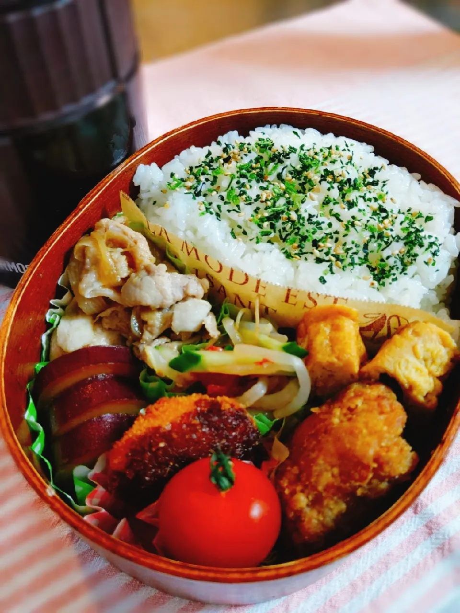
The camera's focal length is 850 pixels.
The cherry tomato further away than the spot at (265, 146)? no
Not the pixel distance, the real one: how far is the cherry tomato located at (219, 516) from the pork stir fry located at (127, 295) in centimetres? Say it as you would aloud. seven centimetres
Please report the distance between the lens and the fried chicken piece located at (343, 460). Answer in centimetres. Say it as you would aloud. twenty-three centimetres
